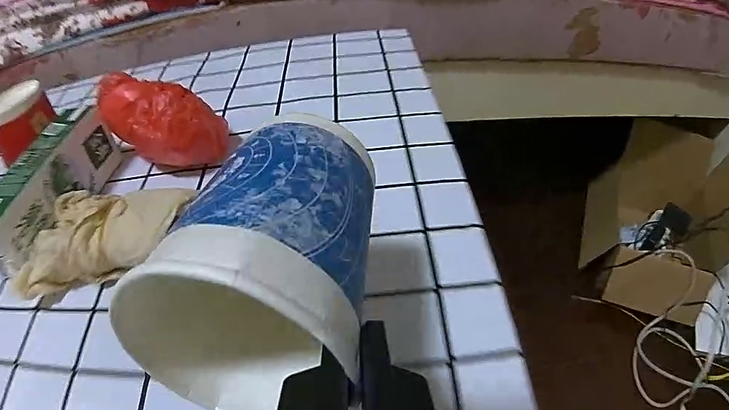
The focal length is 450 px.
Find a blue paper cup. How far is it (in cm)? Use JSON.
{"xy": [256, 278], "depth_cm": 9.1}
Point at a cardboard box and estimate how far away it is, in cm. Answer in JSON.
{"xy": [73, 152], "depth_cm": 26.2}
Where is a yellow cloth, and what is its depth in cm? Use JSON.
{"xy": [102, 235], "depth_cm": 21.4}
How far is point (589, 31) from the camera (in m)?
0.511
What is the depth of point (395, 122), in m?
0.313
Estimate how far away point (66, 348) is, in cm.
19.8
